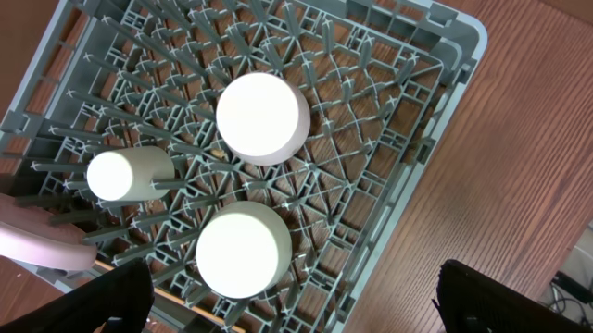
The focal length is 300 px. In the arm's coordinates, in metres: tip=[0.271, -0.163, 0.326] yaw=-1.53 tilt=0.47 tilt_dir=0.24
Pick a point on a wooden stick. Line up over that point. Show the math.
Wooden stick: at (173, 299)
Spot straight below the gripper: (318, 197)
Error right in the image ~ -0.199 m
Error up in the image ~ -0.143 m
Image right, in the arm's axes = (cos(yaw), sin(yaw)) = (cos(-1.53), sin(-1.53)) = (0.041, -0.999)
Image up, in the arm's axes = (-sin(yaw), cos(yaw)) = (0.999, 0.041)
Move = error right * image right + error up * image up = -0.199 * (0.041, -0.999) + (-0.143) * (0.999, 0.041) = (-0.151, 0.193) m
New position = tip + move = (0.271, -0.163) + (-0.151, 0.193) = (0.120, 0.030) m
Distance to move = sqrt((-0.151)**2 + 0.193**2) = 0.245 m
Lined up before moving (within 0.02 m)? 0.245 >= 0.02, so no
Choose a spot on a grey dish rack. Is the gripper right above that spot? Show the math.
Grey dish rack: at (369, 51)
Spot straight below the gripper: (318, 197)
Error right in the image ~ 0.063 m
Error up in the image ~ 0.182 m
Image right, in the arm's axes = (cos(yaw), sin(yaw)) = (cos(-1.53), sin(-1.53)) = (0.041, -0.999)
Image up, in the arm's axes = (-sin(yaw), cos(yaw)) = (0.999, 0.041)
Move = error right * image right + error up * image up = 0.063 * (0.041, -0.999) + 0.182 * (0.999, 0.041) = (0.184, -0.055) m
New position = tip + move = (0.271, -0.163) + (0.184, -0.055) = (0.455, -0.218) m
Distance to move = sqrt(0.184**2 + (-0.055)**2) = 0.192 m
Lined up (within 0.02 m)? 0.192 >= 0.02, so no
